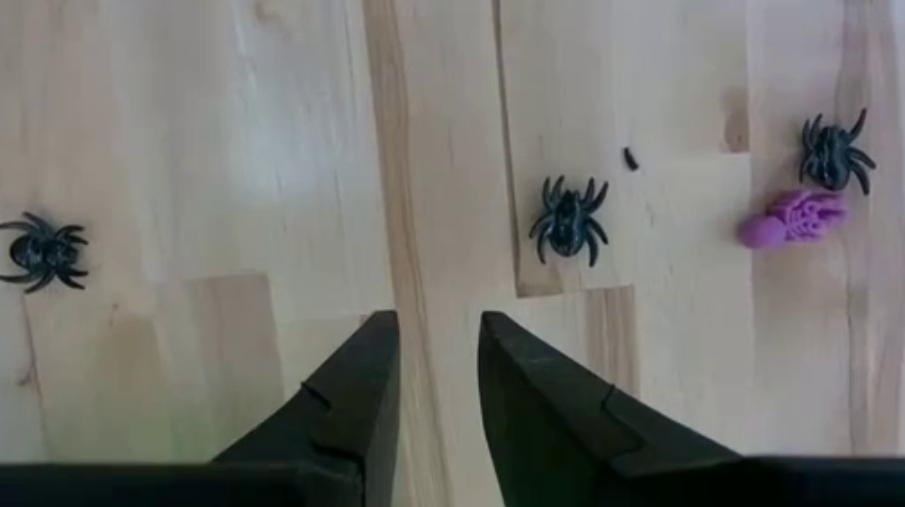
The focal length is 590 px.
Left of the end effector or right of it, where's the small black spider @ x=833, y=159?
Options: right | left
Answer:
right
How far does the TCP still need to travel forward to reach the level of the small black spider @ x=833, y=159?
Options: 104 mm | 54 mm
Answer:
104 mm
